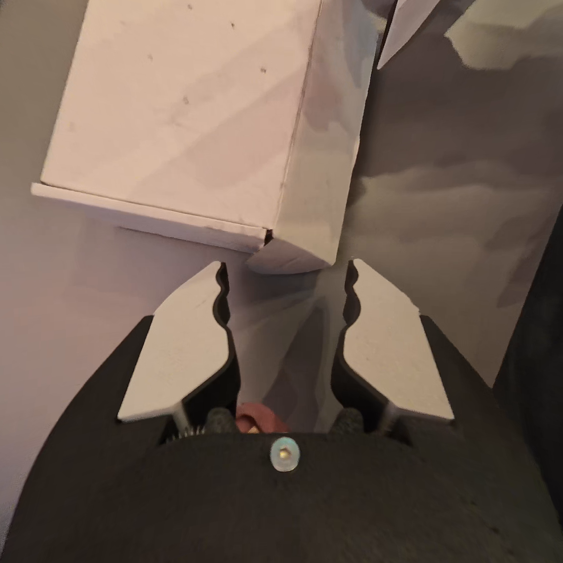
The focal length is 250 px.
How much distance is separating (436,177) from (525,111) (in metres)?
0.085

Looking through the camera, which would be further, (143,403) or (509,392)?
(509,392)

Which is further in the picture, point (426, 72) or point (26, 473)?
point (426, 72)

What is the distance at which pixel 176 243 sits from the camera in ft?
0.540

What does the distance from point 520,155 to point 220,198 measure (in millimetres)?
217

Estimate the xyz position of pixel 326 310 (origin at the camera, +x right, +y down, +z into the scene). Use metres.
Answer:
(0.030, 0.019, 0.165)

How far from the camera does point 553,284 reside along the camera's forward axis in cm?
16.8

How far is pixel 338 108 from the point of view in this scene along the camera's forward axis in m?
0.137

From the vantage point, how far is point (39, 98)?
16.8 cm

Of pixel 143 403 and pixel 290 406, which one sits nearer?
pixel 143 403

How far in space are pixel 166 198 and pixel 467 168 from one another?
0.199 meters

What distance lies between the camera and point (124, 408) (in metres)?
0.061

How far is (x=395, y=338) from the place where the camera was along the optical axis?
0.079 meters

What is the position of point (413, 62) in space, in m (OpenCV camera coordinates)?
(0.096, -0.158, 0.178)

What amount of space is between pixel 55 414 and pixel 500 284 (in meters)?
0.302

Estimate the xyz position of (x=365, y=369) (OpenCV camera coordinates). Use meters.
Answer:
(0.024, 0.025, 0.069)

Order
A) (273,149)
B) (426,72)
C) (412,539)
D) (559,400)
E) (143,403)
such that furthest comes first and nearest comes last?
(426,72) > (559,400) > (273,149) > (143,403) > (412,539)

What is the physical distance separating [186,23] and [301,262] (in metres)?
0.125

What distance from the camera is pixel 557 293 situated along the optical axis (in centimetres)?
16.7

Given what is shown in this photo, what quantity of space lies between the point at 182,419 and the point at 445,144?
22.4 cm

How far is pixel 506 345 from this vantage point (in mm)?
166

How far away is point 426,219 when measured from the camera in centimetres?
17.1

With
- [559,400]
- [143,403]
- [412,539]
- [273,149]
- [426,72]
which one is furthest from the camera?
[426,72]
